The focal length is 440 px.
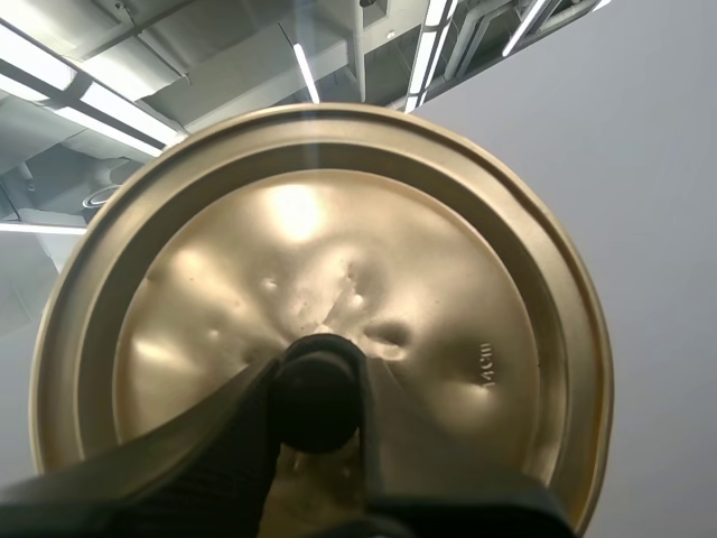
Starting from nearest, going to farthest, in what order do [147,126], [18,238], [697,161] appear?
[697,161] → [147,126] → [18,238]

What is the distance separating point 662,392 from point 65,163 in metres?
1.67

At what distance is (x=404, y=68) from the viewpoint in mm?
1729

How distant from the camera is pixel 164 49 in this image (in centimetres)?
114.8

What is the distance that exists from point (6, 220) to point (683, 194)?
1.85 meters

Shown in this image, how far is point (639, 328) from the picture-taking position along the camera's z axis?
0.34 metres

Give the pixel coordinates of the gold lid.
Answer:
(336, 246)

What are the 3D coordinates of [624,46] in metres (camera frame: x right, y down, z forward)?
(0.203, -0.169, 0.337)

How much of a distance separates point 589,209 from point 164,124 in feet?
4.06

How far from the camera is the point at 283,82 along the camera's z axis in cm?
147.0

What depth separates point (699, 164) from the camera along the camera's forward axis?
33.4cm

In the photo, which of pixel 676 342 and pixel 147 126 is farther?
pixel 147 126

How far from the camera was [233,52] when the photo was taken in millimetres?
1251

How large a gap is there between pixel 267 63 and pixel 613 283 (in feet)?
4.26

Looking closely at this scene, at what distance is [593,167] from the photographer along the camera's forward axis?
1.107 feet

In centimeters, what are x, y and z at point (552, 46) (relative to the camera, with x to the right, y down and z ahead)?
(14.7, -16.9, 33.8)

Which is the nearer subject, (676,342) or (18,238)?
(676,342)

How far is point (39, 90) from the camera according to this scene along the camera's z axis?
93.8cm
